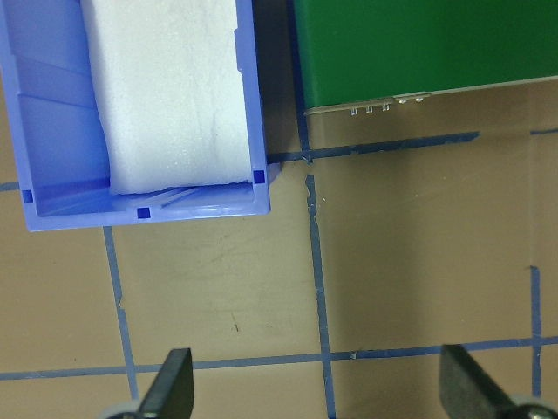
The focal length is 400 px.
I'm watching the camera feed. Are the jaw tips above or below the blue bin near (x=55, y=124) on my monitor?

below

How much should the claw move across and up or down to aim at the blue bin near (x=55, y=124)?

left by 21.4 centimetres; up by 11.1 centimetres

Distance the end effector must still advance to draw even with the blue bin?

21.0 centimetres

